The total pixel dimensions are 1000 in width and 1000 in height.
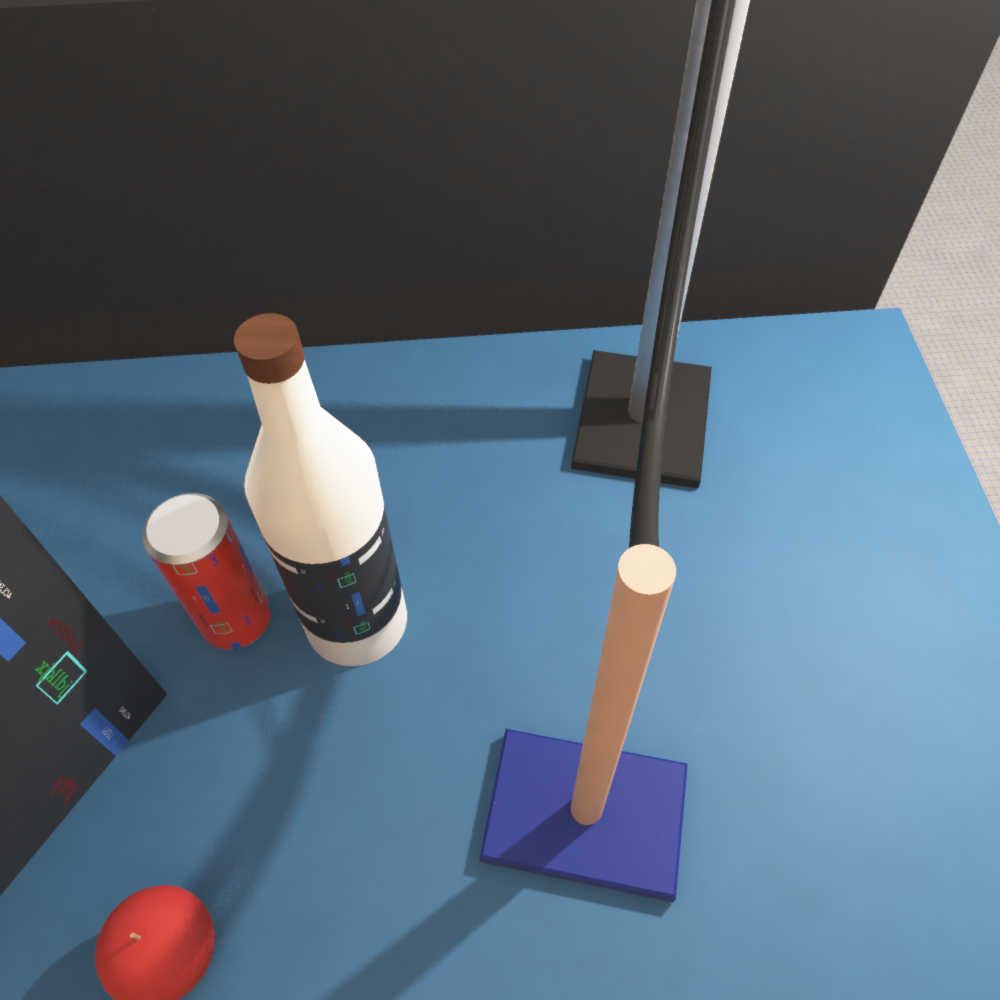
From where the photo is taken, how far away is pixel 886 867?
0.58m

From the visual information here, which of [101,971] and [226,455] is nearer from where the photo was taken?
[101,971]

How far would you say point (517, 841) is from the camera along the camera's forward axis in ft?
1.89

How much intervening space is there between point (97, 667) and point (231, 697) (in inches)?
4.30

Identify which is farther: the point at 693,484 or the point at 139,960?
the point at 693,484

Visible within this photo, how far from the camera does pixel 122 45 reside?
2.116 feet

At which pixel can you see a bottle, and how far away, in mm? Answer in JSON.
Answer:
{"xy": [318, 504], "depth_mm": 497}

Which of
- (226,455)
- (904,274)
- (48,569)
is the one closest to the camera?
(48,569)

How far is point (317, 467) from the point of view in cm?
48.6

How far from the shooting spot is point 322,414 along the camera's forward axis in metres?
0.48

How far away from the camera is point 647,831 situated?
0.58 m

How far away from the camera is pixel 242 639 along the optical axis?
2.149 ft

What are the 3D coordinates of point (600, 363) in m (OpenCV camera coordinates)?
(0.089, -0.120, 0.800)

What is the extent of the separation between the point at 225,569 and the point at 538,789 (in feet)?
0.82

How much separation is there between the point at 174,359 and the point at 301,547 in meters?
0.39

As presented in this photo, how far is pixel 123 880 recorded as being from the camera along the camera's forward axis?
0.58 metres

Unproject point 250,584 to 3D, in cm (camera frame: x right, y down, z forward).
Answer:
(-17.2, 5.8, 62.6)

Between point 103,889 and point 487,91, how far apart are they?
623mm
